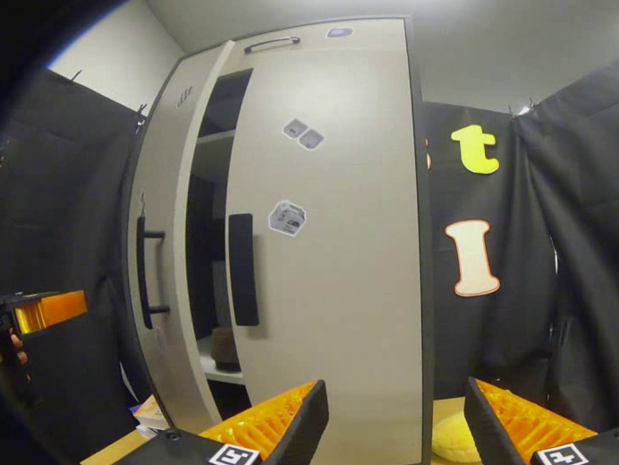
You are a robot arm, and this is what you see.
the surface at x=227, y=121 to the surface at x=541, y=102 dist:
1.276 m
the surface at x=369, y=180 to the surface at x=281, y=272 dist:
0.184 m
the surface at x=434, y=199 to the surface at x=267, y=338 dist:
0.941 m
